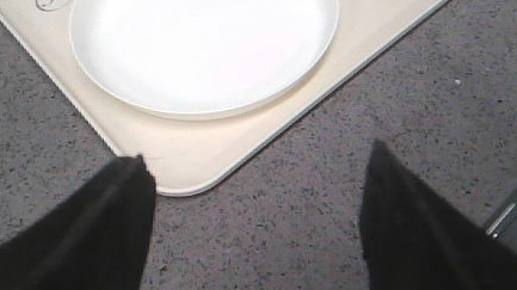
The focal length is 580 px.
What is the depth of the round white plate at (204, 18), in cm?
39.5
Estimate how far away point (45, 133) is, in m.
0.366
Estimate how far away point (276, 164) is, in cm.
34.2
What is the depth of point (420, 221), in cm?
9.2
